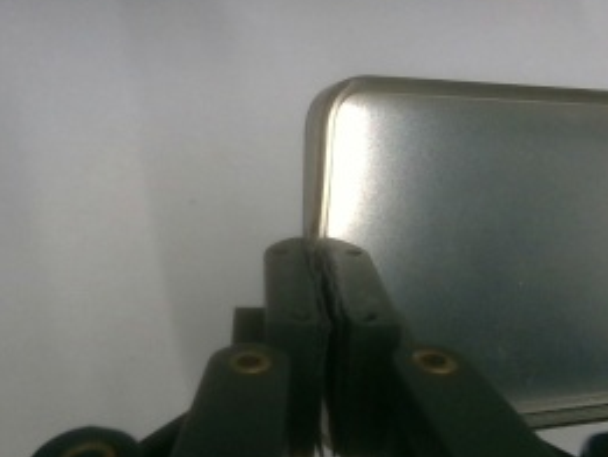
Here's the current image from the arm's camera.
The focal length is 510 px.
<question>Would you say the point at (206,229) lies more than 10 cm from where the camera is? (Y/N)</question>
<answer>Y</answer>
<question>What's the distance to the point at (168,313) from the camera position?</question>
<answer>17.1 cm</answer>
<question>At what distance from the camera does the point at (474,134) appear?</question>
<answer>13.5 cm</answer>
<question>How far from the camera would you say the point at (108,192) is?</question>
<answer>18.1 cm</answer>
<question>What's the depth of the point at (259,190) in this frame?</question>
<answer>19.7 cm</answer>
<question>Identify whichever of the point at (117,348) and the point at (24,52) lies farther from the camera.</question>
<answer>the point at (24,52)</answer>
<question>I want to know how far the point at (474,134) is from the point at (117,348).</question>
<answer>12.7 cm</answer>
